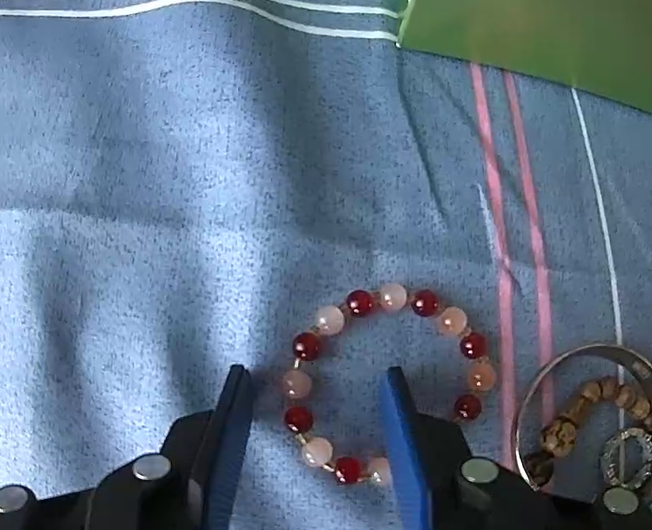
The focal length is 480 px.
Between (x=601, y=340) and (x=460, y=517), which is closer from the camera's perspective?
(x=460, y=517)

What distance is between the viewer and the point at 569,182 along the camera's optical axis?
15.7cm

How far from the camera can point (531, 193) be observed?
15.4 centimetres

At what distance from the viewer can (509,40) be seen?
148 mm

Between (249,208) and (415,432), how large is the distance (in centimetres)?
8.2

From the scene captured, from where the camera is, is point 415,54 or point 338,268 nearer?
point 338,268

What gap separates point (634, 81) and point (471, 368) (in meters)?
0.132

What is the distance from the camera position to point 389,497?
12.2 cm

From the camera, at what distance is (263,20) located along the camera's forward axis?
16.2cm

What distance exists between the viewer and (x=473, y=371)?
13.5 centimetres

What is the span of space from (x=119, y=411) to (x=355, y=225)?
0.089 metres

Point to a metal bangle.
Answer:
(594, 356)

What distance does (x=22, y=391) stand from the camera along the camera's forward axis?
0.120 meters

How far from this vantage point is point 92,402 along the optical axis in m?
0.123

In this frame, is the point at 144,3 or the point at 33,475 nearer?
the point at 33,475

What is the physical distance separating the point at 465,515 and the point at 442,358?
0.221ft

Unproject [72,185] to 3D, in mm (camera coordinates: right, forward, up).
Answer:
(-83, 141, 26)

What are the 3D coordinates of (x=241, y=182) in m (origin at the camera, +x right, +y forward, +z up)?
(-0.026, 0.143, 0.025)
